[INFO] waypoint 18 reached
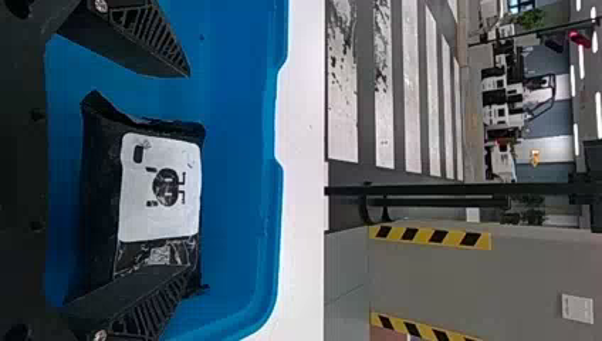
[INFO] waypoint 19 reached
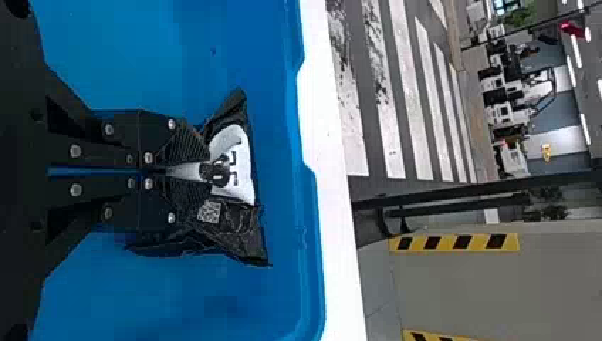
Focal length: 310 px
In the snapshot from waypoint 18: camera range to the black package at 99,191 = 0.17 metres
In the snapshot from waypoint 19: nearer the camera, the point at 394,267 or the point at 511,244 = the point at 511,244
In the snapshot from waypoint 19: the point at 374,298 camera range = 1.90 metres
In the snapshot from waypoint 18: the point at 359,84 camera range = 2.25 metres
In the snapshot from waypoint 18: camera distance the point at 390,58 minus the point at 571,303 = 1.20 metres
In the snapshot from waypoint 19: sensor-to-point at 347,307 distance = 0.35 metres
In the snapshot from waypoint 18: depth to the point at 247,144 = 0.24 metres
